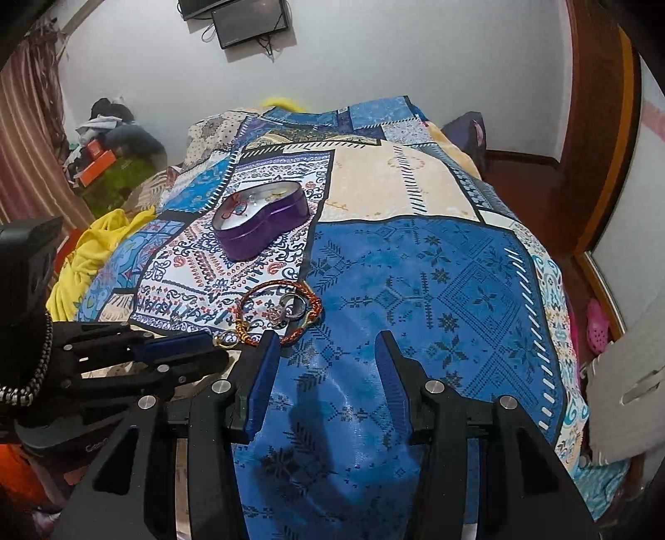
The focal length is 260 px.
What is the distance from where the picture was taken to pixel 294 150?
383mm

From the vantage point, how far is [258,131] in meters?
0.601

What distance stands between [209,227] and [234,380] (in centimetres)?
24.6

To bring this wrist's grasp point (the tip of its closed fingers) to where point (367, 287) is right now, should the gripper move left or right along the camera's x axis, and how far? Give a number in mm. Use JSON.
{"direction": "right", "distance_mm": 29}

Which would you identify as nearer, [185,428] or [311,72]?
[185,428]

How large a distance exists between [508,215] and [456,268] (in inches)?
5.87

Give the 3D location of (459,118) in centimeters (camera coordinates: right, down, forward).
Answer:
(79.2, -91.2, 113.9)

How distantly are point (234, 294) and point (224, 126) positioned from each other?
64.3 cm

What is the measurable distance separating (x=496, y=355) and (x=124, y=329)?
0.823ft

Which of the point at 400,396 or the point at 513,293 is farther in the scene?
the point at 513,293

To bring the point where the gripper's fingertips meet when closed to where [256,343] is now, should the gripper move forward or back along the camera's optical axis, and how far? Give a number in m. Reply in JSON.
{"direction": "forward", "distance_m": 0.038}

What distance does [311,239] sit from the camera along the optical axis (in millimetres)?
235

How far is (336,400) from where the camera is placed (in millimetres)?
135

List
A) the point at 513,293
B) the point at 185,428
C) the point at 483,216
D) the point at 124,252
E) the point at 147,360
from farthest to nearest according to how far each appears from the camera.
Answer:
the point at 124,252
the point at 483,216
the point at 513,293
the point at 147,360
the point at 185,428

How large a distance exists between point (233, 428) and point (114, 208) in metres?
1.886

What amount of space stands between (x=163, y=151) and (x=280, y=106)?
93.6cm

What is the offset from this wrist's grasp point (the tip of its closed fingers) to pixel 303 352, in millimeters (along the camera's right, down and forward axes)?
(-15, 14, 31)

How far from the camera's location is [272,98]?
125.2 centimetres

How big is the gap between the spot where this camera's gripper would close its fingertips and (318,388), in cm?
3.3

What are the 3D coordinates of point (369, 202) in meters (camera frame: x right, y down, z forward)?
(0.049, -0.078, 0.265)

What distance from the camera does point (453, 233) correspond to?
0.202 meters

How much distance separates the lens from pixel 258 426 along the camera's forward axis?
71 mm

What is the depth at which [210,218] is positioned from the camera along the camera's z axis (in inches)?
12.42

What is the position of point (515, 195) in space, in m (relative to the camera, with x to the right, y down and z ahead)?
(1.159, -0.478, 1.182)

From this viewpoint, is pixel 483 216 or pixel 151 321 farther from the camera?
pixel 483 216

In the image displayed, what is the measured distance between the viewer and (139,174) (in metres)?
1.353

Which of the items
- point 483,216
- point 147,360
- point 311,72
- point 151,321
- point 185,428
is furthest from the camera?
point 311,72
